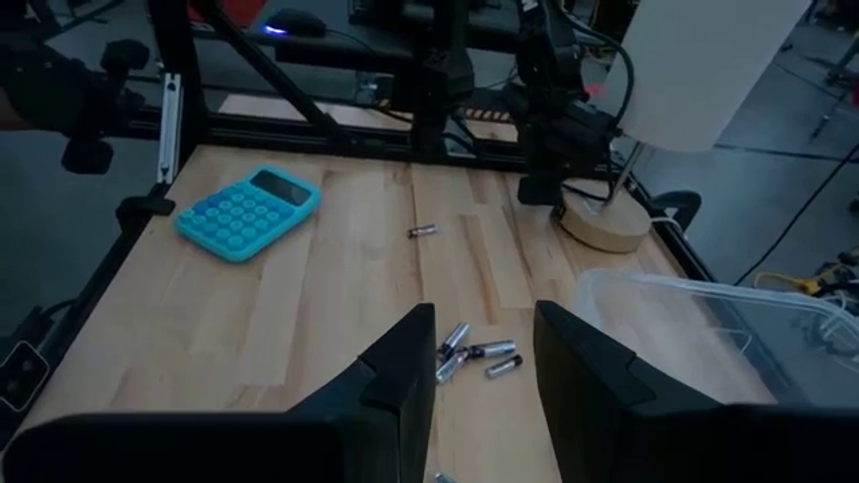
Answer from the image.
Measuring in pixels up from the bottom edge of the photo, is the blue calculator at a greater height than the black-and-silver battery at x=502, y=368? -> yes
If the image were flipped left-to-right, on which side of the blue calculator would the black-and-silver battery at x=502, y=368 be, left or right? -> left
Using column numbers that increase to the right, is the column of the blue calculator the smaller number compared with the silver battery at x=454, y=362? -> yes
